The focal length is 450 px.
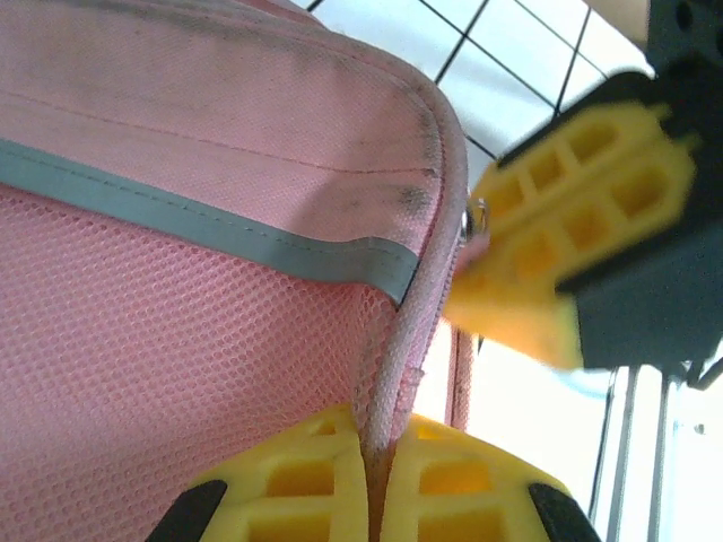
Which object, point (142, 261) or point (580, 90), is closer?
point (142, 261)

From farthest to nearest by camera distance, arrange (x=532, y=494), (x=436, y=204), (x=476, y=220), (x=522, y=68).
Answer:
(x=522, y=68) → (x=476, y=220) → (x=436, y=204) → (x=532, y=494)

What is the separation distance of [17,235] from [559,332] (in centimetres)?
14.3

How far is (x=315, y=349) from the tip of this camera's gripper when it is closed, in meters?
0.028

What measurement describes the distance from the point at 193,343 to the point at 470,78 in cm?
31.7

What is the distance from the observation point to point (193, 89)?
5.39 inches

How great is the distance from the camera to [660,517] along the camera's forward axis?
10.48 inches

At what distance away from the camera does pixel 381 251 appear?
95mm

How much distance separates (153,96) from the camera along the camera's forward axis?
0.138 meters

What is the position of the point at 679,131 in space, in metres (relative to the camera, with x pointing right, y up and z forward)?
(0.068, 0.030, 0.094)

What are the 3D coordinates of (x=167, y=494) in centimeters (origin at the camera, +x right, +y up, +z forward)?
(-4.6, -5.3, 10.7)

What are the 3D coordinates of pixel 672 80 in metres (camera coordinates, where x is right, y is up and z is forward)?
(0.073, 0.045, 0.103)

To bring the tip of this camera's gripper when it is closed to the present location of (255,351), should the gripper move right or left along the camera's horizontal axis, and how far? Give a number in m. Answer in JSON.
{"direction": "left", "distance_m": 0.029}

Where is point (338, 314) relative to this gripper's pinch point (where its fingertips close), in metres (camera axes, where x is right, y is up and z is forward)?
(-0.007, 0.024, 0.018)

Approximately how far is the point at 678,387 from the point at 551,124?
0.946 ft

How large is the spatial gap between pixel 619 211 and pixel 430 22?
0.321 metres

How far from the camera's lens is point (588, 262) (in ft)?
0.309

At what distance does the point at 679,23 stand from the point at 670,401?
0.923ft

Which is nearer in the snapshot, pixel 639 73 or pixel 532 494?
pixel 532 494

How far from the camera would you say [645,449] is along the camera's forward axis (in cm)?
27.8

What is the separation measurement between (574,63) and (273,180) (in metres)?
0.410

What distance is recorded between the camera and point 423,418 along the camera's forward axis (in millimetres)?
87

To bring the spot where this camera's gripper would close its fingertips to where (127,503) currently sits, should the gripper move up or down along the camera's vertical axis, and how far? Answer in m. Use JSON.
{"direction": "down", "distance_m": 0.020}

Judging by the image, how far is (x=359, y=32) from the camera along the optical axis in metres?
0.316

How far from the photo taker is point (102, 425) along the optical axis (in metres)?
0.110

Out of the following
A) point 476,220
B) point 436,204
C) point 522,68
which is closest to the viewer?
point 436,204

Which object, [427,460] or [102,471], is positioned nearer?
[427,460]
